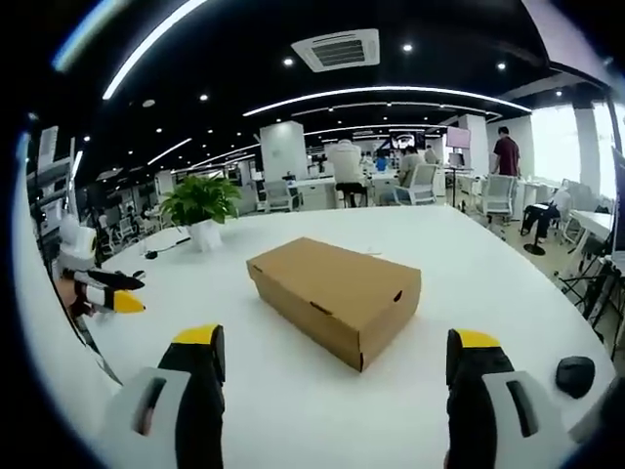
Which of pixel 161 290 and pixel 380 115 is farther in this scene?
pixel 380 115

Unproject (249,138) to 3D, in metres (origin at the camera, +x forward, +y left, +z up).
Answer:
(5.552, 2.498, 3.148)

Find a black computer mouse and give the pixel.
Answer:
[575,376]

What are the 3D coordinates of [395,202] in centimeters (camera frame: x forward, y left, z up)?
(285.6, -95.3, 52.3)

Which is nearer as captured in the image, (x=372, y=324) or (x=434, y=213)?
(x=372, y=324)

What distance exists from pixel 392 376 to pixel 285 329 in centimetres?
19.6

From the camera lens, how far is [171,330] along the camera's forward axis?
0.311 metres

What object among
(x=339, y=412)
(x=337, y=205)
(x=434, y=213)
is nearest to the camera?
(x=339, y=412)

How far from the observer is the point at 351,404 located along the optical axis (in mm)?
189

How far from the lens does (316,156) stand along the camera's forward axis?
602.5cm

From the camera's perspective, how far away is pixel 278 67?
2334 millimetres

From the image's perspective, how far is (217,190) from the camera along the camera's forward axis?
0.725 m

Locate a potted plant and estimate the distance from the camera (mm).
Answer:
(200, 210), 696 mm

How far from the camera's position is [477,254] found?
18.89 inches

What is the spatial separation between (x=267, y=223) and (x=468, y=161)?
255.33 inches

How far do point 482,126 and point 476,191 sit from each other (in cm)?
379.3

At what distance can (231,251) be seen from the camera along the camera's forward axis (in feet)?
2.391

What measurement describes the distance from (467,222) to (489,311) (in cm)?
58.8

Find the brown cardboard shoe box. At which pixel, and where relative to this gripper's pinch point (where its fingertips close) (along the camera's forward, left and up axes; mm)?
[337,293], offset (137, 1, -17)

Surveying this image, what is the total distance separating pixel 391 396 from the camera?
190 mm
